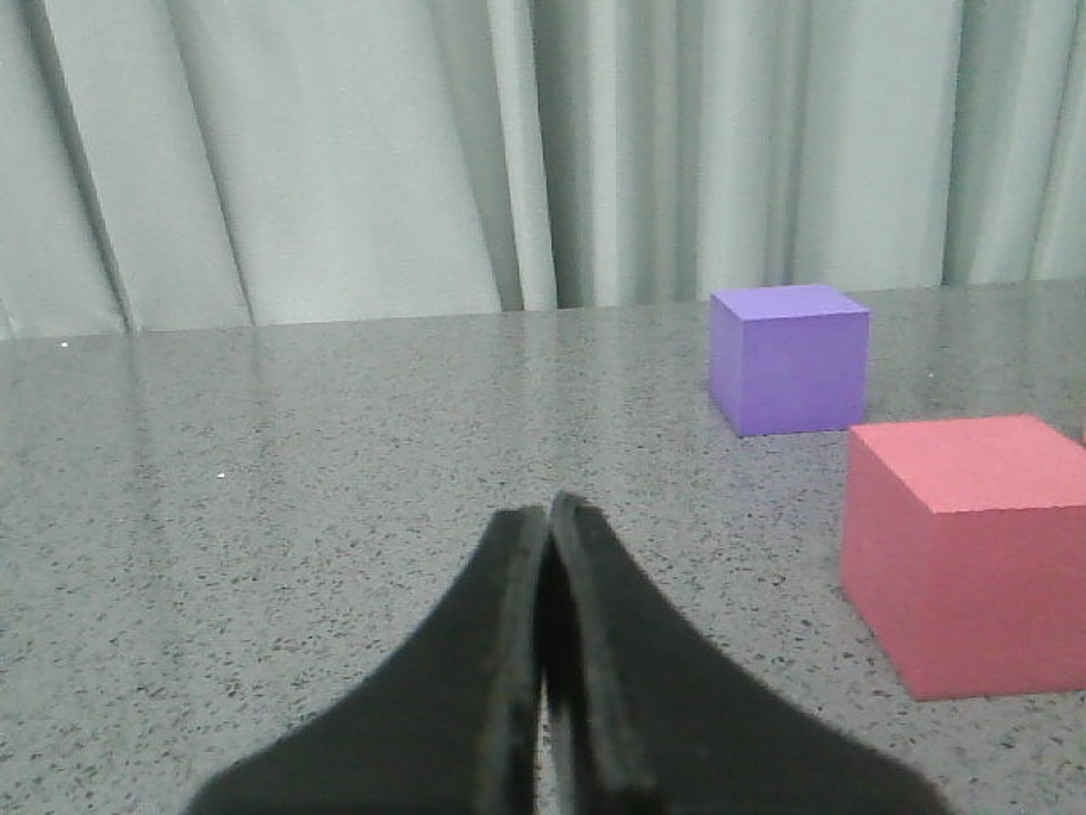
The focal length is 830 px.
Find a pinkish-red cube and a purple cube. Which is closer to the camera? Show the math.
Pinkish-red cube: at (962, 552), depth ≈ 21.8 cm
Purple cube: at (786, 343), depth ≈ 39.3 cm
Depths: 21.8 < 39.3
Answer: pinkish-red cube
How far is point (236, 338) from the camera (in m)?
0.632
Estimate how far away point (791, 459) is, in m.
0.380
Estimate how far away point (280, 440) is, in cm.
43.7
